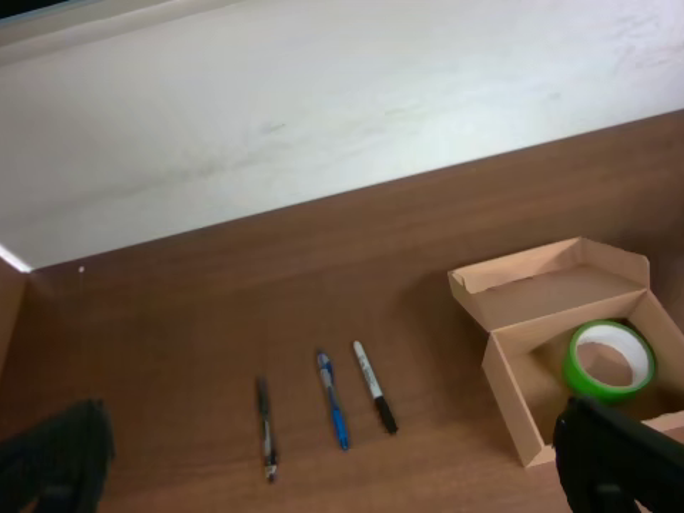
<question>Depth estimate for the spot at (344, 262), please.</question>
<answer>The spot at (344, 262) sits about 74.4 centimeters away.</answer>
<question>depth check: the spot at (318, 185) vs the spot at (345, 57), which is farther</question>
<answer>It would be the spot at (318, 185).</answer>
<question>The spot at (301, 408) — depth?</question>
<answer>About 62.1 centimeters from the camera.</answer>
<question>need distance the spot at (301, 408) to the spot at (318, 185)</question>
<answer>Around 37.9 centimeters, point to point.</answer>
<question>How far does the camera sit from the spot at (251, 104)?</question>
<answer>The spot at (251, 104) sits about 66.0 centimeters away.</answer>
<question>quick q: the spot at (549, 288) under 30 centimeters from the cam? Return a boolean.</question>
<answer>False</answer>
<question>What's the distance between the spot at (344, 262) and the spot at (612, 237)?</question>
<answer>Just about 40.7 centimeters.</answer>
